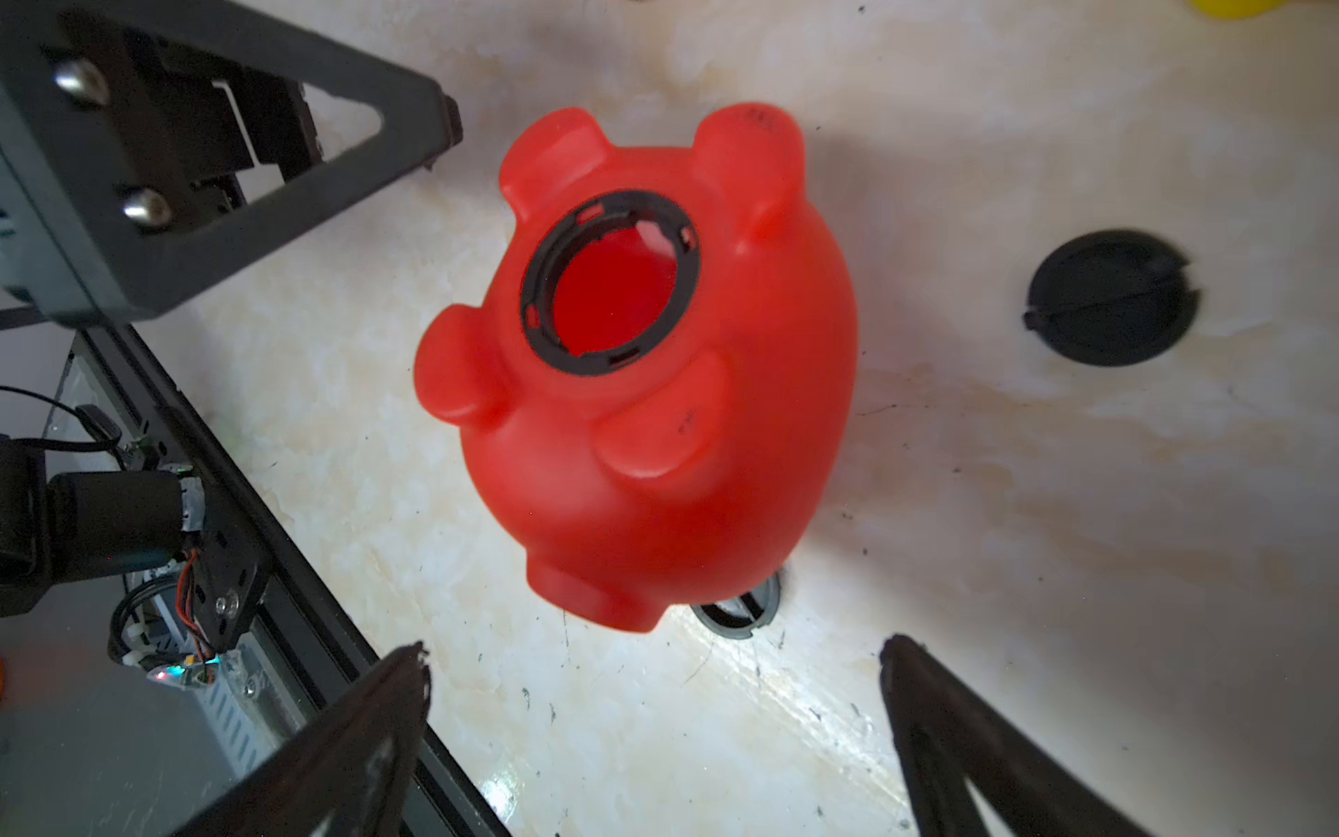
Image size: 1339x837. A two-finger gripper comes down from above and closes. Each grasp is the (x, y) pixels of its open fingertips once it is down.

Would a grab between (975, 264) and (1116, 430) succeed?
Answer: No

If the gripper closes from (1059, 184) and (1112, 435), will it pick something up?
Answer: Yes

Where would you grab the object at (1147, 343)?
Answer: [[1026, 227], [1186, 389]]

